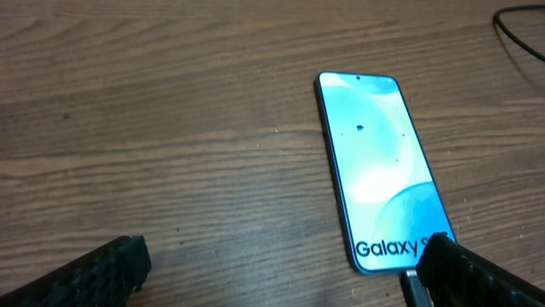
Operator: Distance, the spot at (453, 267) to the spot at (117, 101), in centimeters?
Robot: 20.7 cm
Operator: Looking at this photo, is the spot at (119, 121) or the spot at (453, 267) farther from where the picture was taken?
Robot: The spot at (119, 121)
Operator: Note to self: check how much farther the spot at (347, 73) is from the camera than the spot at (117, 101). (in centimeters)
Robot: 4.5 cm
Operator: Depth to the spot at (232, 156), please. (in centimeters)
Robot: 18.8 cm
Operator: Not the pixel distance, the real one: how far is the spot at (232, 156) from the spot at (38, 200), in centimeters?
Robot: 11.1 cm
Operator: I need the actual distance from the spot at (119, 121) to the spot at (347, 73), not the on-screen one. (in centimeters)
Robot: 18.0 cm
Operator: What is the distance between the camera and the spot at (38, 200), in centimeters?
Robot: 15.3 cm
